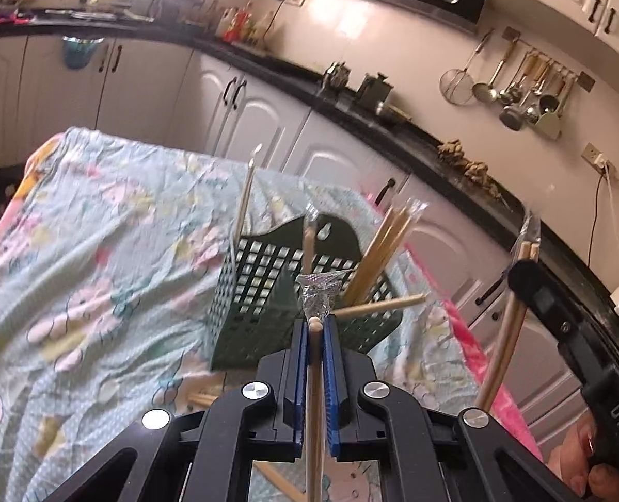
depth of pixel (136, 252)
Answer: Estimated at 36.4 cm.
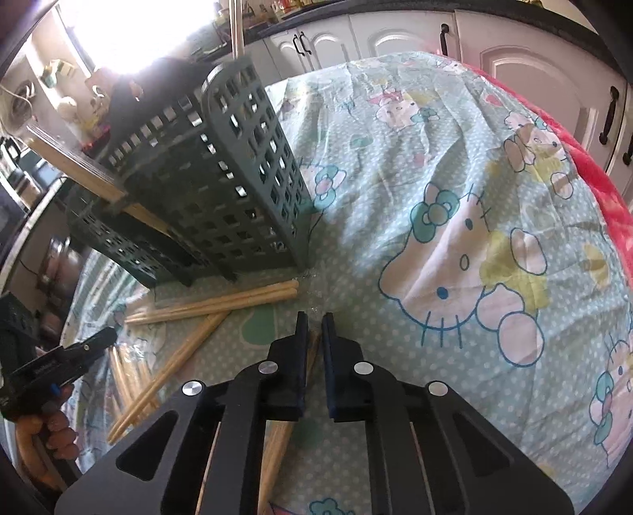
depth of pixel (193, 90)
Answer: Estimated at 11.3 cm.
